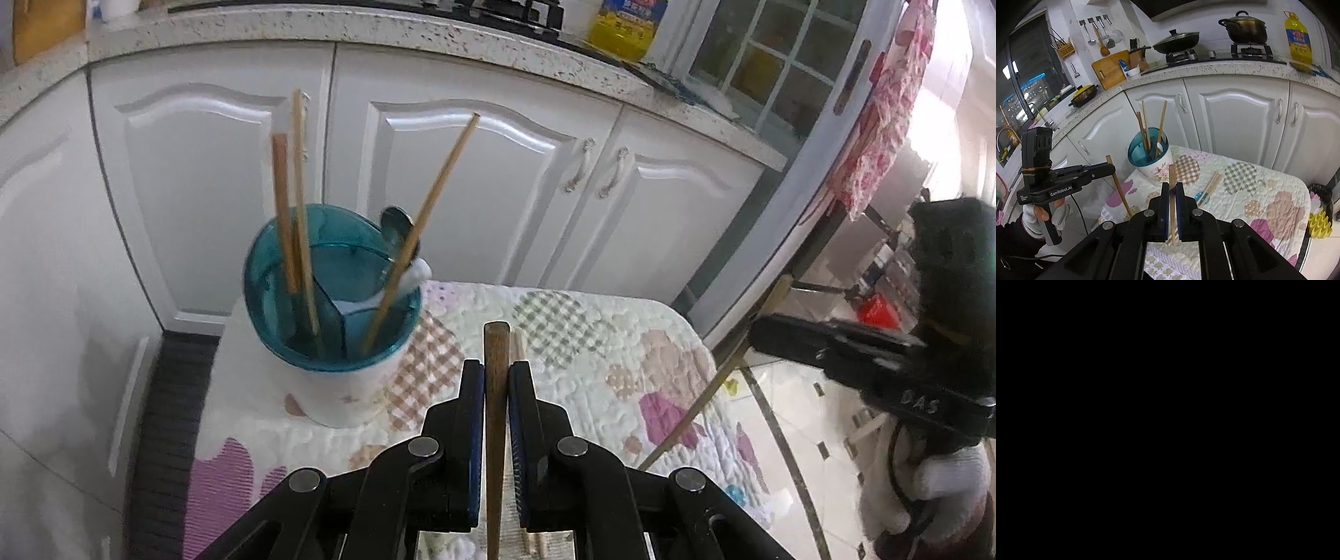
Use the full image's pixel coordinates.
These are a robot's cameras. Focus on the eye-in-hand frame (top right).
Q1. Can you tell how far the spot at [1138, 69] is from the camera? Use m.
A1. 0.892

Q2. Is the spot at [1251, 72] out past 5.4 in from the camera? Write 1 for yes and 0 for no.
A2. 1

